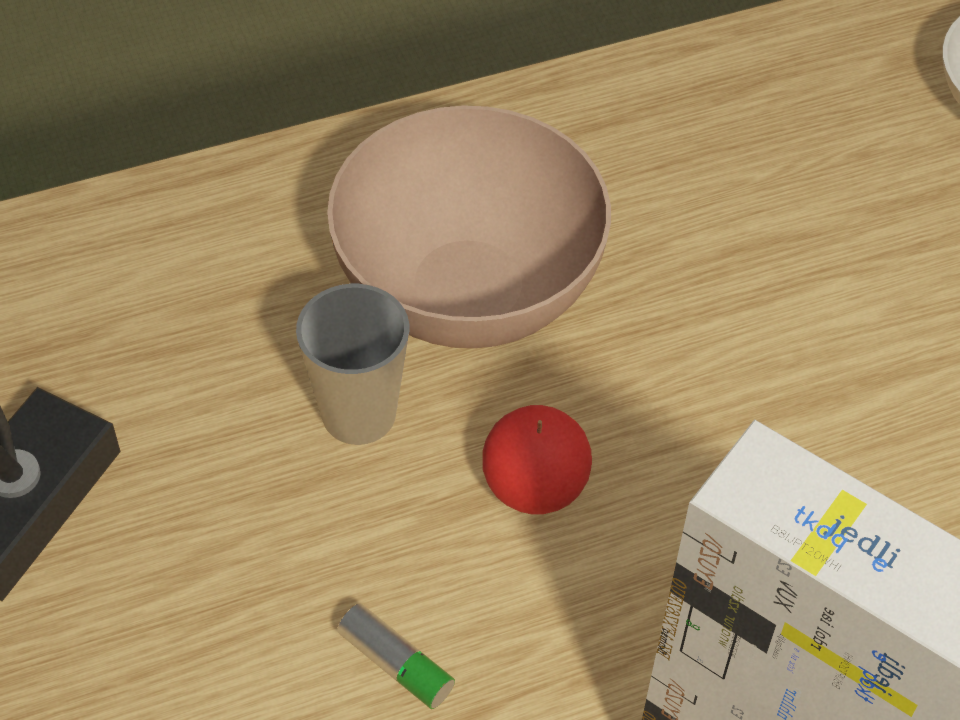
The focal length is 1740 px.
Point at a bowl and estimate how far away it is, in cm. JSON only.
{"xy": [471, 222], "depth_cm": 115.3}
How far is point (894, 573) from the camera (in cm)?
69.3
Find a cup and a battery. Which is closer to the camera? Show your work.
Cup: at (354, 343), depth ~ 105.2 cm
Battery: at (396, 656), depth ~ 95.3 cm
Depths: 95.3 < 105.2
Closer: battery
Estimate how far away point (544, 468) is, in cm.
98.7
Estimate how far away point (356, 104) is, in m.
2.433
